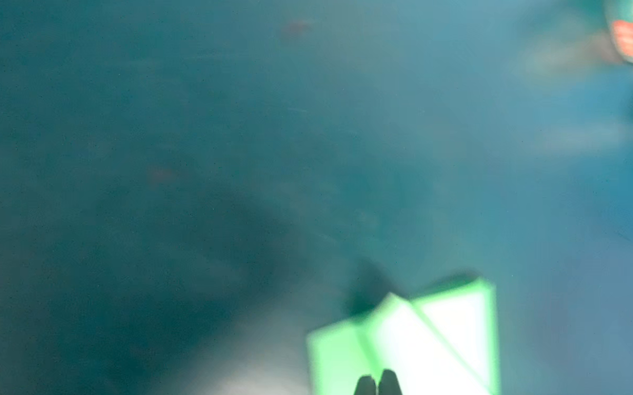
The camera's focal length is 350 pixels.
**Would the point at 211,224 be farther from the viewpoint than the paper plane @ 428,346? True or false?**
false

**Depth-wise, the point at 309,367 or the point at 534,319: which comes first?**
point at 309,367

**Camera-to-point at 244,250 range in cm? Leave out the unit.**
12.2

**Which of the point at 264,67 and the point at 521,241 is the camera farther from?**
point at 521,241

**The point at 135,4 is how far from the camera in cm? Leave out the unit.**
10.7

